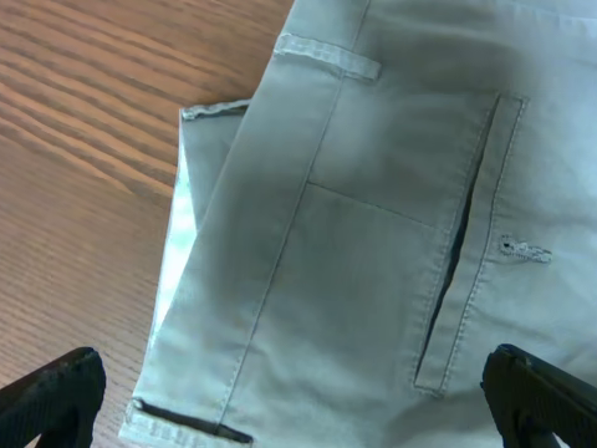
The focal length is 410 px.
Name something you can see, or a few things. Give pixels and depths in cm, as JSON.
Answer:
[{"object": "welt pocket", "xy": [460, 250], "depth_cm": 17.2}]

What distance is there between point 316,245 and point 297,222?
1.3cm

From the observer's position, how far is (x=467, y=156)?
0.558ft

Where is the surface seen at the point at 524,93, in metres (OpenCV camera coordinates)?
(0.096, -0.056, 0.172)

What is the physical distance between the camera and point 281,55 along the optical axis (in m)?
0.190

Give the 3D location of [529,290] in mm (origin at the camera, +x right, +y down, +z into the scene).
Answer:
(97, 28, 170)

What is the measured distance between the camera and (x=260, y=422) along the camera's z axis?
16.5cm

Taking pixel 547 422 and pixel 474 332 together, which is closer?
pixel 547 422

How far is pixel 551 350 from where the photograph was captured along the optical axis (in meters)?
0.168

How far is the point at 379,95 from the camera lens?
17.7 cm

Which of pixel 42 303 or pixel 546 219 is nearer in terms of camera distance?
pixel 546 219

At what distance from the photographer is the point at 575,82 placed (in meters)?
0.176

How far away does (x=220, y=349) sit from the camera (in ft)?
0.548

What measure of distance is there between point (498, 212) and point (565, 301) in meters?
0.049

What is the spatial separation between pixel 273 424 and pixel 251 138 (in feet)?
0.405

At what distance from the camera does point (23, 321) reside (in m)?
0.203

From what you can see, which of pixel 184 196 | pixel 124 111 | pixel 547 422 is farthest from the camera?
pixel 124 111

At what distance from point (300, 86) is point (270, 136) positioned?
0.028 meters
